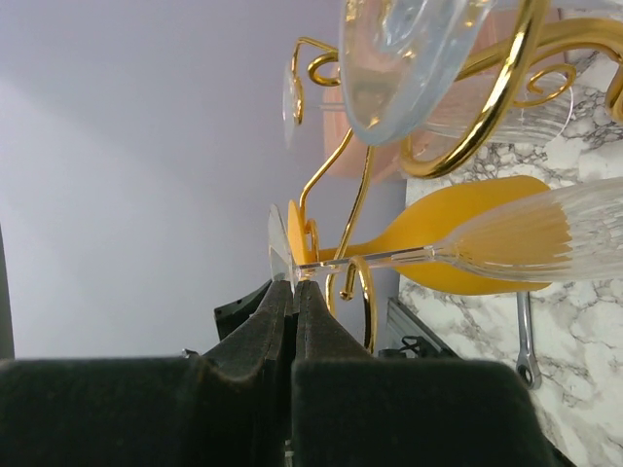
Operator: What's the distance to the spot at pixel (559, 437) from the camera position in inches?
Robot: 18.2 in
Operator: What's the 3D distance the spot at pixel (142, 442) to the spot at pixel (480, 171) in inches?
Robot: 26.1 in
Operator: I'd like the distance from the camera to the spot at pixel (115, 434). In inches, please.
Robot: 1.2 in
Operator: Please tell me the depth of the spot at pixel (150, 84) as seen from the camera. In inches, please.
Robot: 32.3 in
Operator: How far does the spot at pixel (142, 442) lie from the point of view of this shot in inches?
Robot: 1.2 in
Operator: Farther one, the spot at pixel (480, 171) or the spot at pixel (128, 139)?
Robot: the spot at pixel (128, 139)
Operator: How far is the spot at pixel (222, 276) from where the picture was taken in inches?
Robot: 36.4 in
